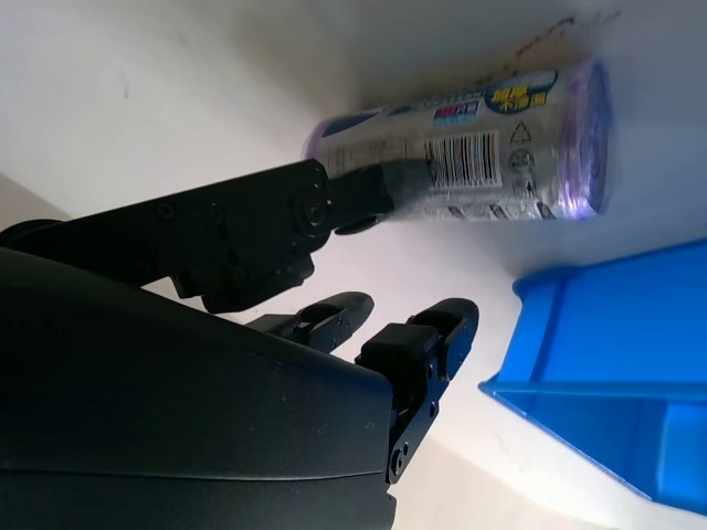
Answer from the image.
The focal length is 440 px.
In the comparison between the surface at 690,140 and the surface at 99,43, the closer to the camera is the surface at 690,140.
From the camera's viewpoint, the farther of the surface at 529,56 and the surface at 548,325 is the surface at 548,325.
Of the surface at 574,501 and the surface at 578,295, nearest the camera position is the surface at 578,295.
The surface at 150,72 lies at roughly 23.9 centimetres from the camera.
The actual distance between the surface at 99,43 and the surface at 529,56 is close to 22.8 centimetres.
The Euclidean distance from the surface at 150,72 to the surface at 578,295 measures 25.4 centimetres.
